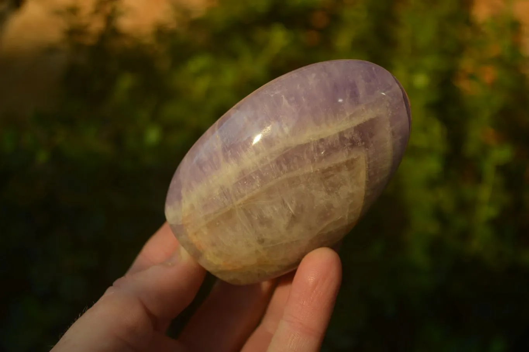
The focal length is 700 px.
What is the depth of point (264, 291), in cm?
28.0
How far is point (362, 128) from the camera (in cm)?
23.0
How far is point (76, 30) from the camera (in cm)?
33.1
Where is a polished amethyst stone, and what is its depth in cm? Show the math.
Location: (288, 169)
Edge pixels: (186, 250), (398, 83)
Size in pixels = √((398 − 186)² + (250 − 83)²) = 270 px
True size ≈ 9.0 cm
Depth = focal length × true size ÷ size in pixels = 700 × 9.0 ÷ 270 = 23.3 cm
